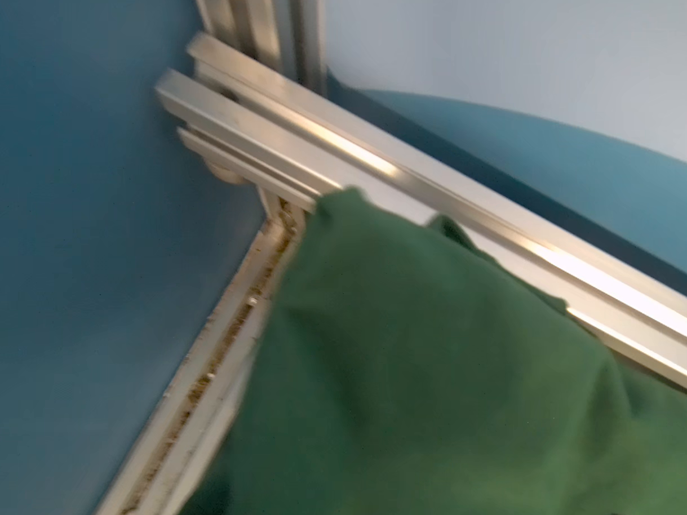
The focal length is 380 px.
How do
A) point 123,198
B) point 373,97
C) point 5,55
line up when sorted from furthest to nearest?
point 373,97, point 123,198, point 5,55

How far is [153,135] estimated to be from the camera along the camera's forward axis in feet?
0.498

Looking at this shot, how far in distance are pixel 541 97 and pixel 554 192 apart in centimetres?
4.4

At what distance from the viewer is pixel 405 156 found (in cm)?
14.6

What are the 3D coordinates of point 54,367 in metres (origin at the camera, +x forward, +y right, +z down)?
(0.152, -0.101, 0.038)

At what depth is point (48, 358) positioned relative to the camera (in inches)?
5.79

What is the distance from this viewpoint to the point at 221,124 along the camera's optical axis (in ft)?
0.480

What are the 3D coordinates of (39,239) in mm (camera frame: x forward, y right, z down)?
(127, -85, -3)

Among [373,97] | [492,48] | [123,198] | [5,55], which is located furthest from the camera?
[373,97]

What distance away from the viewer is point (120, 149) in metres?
0.141

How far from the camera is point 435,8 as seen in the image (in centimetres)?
13.0

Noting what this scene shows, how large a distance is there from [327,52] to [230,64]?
0.130ft

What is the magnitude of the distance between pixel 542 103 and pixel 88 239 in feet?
0.531

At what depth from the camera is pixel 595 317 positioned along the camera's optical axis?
0.133m

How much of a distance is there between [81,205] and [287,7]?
8.9 cm

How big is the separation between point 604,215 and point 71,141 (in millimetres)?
190

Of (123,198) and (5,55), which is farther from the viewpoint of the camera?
(123,198)

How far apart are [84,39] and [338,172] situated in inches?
2.89

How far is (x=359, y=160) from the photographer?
0.149m

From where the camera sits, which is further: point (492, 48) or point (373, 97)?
point (373, 97)

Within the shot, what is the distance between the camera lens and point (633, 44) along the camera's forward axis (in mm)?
104

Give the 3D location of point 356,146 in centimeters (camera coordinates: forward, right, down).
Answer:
(14.8, 0.6, -3.8)

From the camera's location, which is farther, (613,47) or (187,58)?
(187,58)
